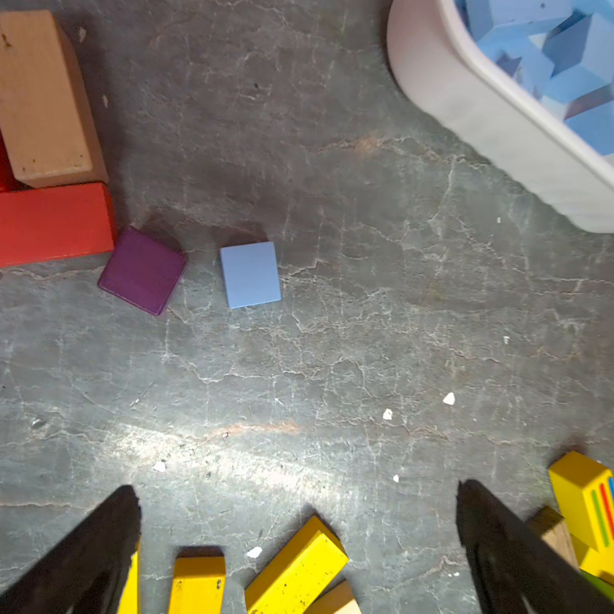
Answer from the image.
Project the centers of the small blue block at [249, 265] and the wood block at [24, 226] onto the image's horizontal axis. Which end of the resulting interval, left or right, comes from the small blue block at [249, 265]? Right.
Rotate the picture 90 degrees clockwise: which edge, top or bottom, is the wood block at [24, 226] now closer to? Top.
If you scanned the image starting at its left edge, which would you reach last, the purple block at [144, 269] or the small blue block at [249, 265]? The small blue block.
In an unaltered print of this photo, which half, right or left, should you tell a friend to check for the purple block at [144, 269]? Left.
